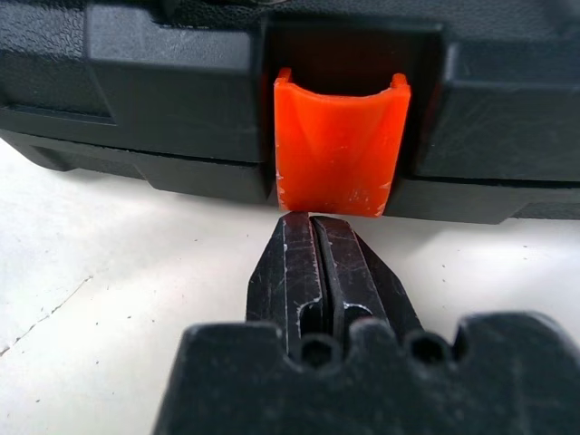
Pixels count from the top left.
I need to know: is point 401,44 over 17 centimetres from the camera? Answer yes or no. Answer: No
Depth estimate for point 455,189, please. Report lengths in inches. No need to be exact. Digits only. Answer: 4
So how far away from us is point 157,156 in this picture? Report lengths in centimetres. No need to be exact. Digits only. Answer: 10
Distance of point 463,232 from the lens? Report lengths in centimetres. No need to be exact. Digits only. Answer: 12
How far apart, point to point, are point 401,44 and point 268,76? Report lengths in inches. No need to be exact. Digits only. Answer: 1
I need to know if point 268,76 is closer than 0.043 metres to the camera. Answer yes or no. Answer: No
